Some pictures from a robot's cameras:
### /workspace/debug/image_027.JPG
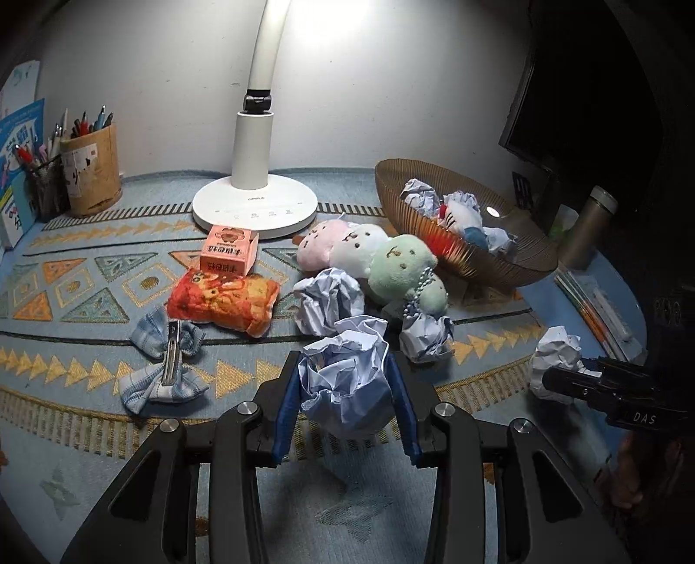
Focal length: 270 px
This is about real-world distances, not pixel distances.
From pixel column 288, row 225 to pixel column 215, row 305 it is 5.0 inches.
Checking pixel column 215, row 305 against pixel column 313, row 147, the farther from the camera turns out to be pixel column 313, row 147.
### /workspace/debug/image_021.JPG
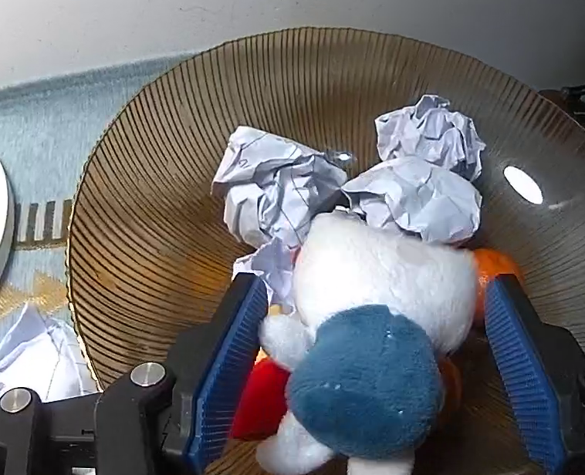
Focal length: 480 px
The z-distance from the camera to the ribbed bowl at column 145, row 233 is 7.7 inches.
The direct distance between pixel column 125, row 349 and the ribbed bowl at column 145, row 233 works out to 2.4 inches.
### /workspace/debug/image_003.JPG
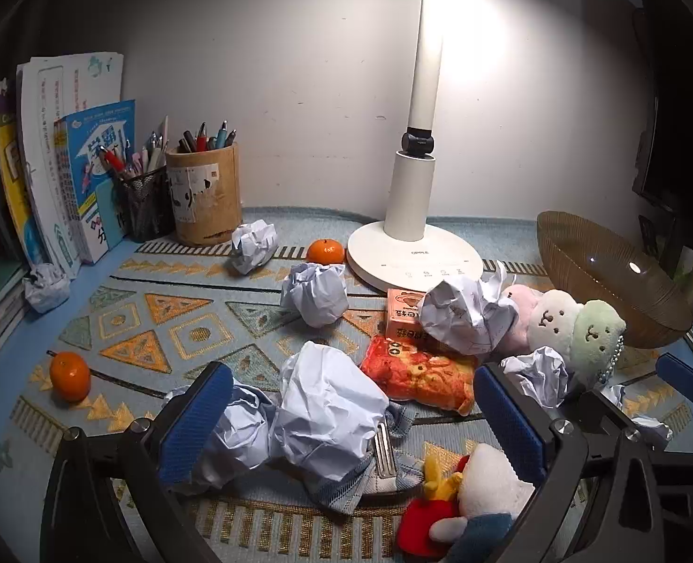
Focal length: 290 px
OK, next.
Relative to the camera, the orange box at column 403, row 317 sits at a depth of 8.3 inches.
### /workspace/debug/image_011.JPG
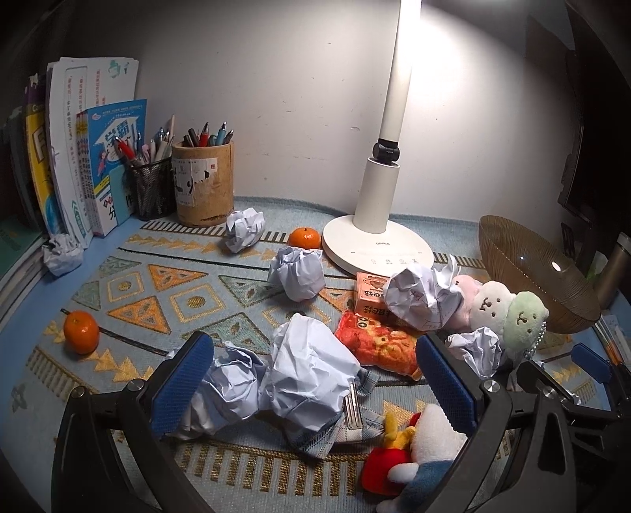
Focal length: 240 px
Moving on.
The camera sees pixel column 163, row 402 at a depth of 2.4 inches.
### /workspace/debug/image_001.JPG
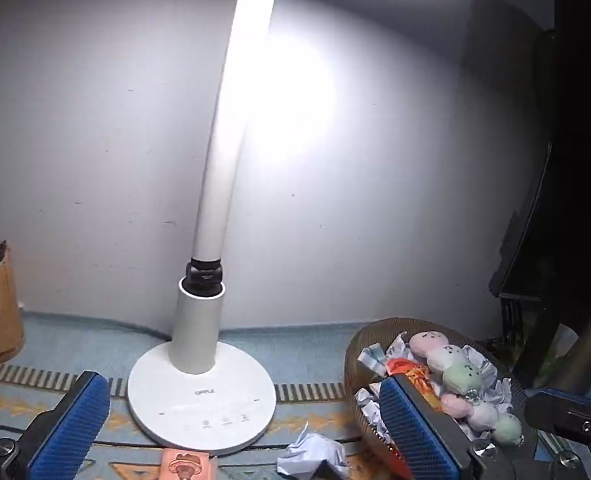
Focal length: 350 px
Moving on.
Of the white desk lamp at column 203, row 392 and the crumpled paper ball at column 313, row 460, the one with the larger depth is the white desk lamp.
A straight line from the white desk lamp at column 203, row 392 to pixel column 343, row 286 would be 8.9 inches long.
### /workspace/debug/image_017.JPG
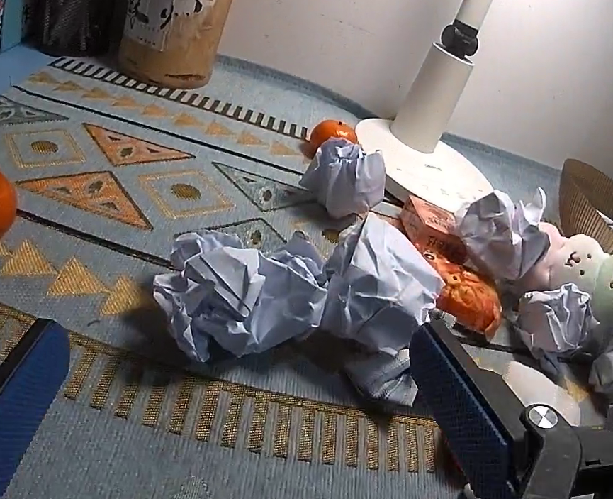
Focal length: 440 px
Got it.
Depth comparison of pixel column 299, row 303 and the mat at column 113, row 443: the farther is pixel column 299, row 303.
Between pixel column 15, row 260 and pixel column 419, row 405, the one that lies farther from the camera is pixel column 419, row 405.
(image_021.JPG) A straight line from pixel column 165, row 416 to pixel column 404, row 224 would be 6.0 inches long.
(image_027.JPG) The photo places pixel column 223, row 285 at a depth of 7.3 inches.
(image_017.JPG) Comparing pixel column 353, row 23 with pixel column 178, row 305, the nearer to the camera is pixel column 178, row 305.
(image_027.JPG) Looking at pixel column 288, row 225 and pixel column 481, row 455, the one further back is pixel column 288, row 225.
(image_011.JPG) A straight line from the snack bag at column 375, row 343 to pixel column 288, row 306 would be 3.6 inches long.
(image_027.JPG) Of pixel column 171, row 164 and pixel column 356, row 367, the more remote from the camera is pixel column 171, row 164.
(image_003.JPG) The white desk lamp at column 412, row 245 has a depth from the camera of 13.0 inches.
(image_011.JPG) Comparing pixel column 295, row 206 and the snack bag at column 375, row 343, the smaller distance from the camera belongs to the snack bag at column 375, row 343.
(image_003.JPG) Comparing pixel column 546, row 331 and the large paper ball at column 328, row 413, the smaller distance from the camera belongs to the large paper ball at column 328, row 413.
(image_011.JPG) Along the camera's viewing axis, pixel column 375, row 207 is 12.6 inches out.
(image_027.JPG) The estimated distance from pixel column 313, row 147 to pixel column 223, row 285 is 11.5 inches.
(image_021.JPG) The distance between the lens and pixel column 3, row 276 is 8.3 inches.
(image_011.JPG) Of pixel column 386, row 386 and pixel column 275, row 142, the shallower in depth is pixel column 386, row 386.
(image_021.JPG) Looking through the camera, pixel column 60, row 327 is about 7.4 inches away.
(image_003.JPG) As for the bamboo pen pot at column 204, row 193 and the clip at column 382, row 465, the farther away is the bamboo pen pot.
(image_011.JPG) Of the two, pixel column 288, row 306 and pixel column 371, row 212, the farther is pixel column 371, row 212.
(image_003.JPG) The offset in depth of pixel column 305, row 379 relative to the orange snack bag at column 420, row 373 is -2.0 inches.
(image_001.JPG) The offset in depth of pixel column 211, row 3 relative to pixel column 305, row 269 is -5.9 inches.
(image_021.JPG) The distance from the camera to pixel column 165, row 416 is 3.1 inches.
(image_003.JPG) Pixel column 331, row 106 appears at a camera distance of 12.8 inches.
